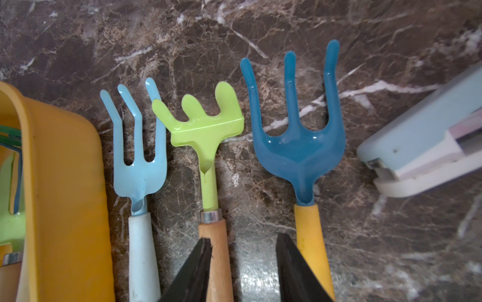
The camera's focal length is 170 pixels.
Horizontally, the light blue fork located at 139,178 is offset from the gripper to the left.
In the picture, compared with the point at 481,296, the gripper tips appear higher.
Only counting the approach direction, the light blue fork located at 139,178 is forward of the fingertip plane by 7.1 centimeters.
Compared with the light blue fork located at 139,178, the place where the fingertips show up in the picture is lower.
